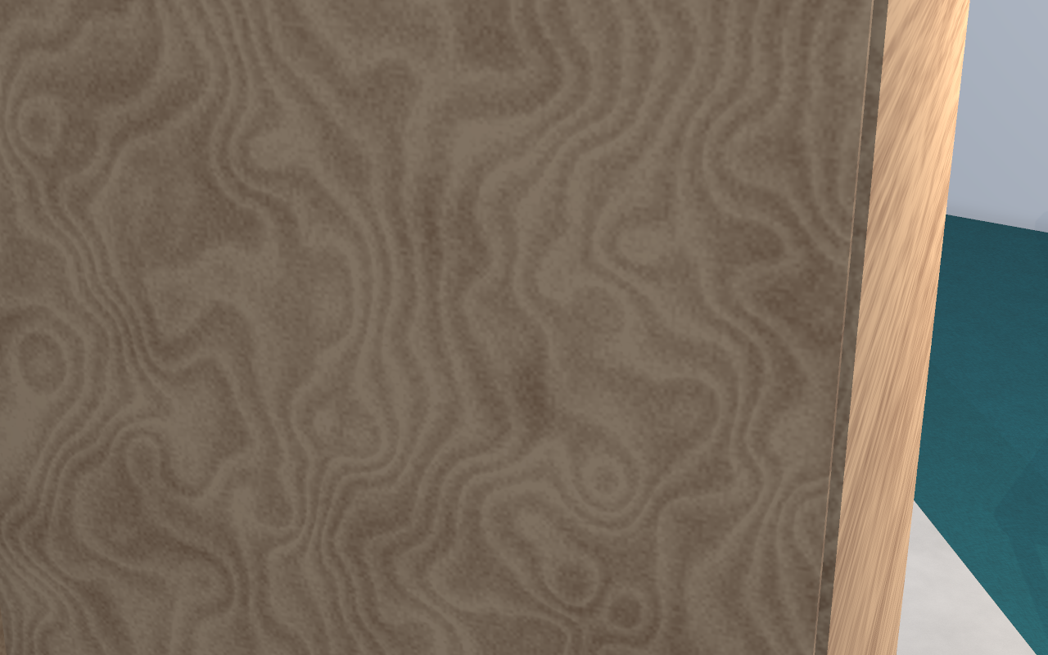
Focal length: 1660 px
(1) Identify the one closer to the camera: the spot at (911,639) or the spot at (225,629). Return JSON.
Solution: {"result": "spot at (225,629)"}
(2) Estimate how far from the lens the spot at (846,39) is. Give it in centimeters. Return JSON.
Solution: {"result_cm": 40.6}
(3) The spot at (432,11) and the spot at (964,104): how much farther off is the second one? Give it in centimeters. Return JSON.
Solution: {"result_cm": 363.0}
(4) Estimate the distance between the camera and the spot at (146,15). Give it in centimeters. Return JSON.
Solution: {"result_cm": 46.2}
